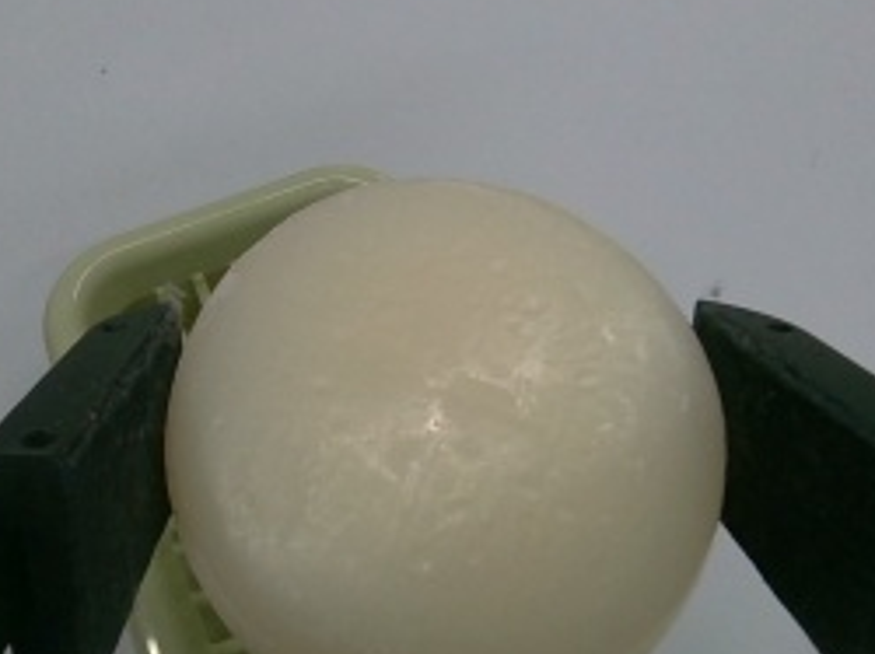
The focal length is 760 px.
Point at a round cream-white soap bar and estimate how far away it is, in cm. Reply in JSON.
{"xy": [449, 424], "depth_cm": 7.4}
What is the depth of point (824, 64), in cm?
24.1
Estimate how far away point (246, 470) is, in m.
0.08
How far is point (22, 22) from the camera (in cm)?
24.0
